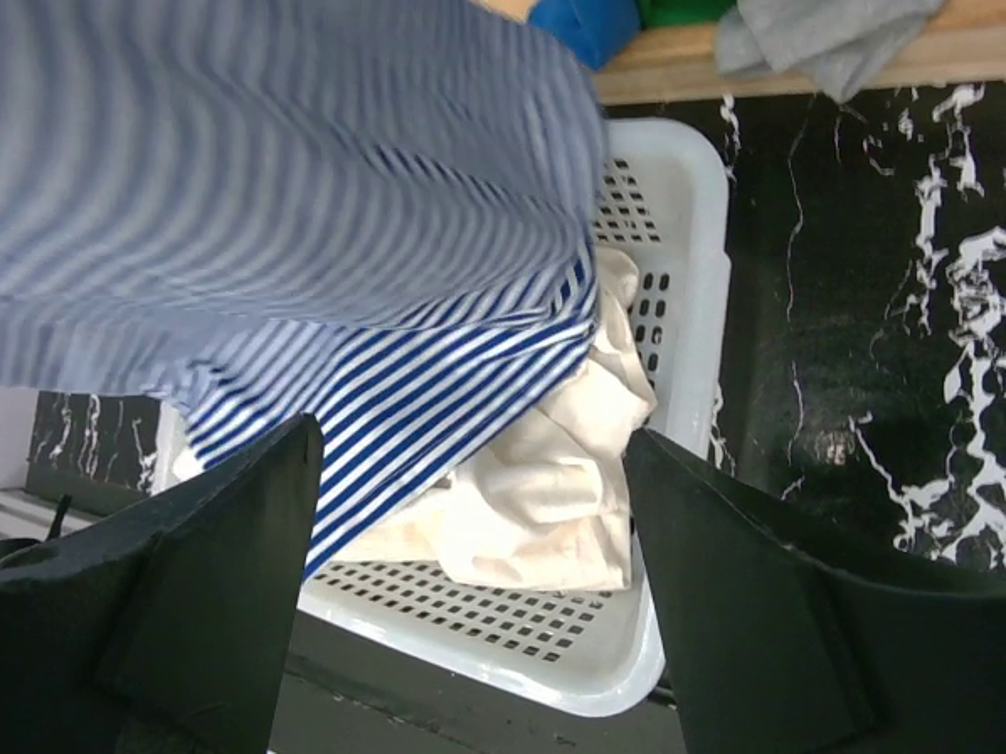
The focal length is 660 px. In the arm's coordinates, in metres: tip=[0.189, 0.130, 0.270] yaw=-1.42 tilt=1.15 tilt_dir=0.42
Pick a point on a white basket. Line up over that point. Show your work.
White basket: at (581, 653)
Where the gripper would land: (713, 468)
Gap right in the image ≈ -0.048 m
Gap up in the image ≈ -0.085 m
Image right, in the arm's axes = (cos(yaw), sin(yaw)) = (cos(-1.42), sin(-1.42)) = (0.150, -0.989)
Image up, in the arm's axes = (-sin(yaw), cos(yaw)) = (0.989, 0.150)
Move = gap right × image right + gap up × image up = -0.048 × (0.150, -0.989) + (-0.085) × (0.989, 0.150) = (-0.091, 0.035) m
Goal = tip + move = (0.189, 0.130) + (-0.091, 0.035) = (0.098, 0.165) m
Length of the move = √((-0.091)² + 0.035²) = 0.097 m
Lined up before the move (within 0.02 m)? 0.097 ≥ 0.02, so no
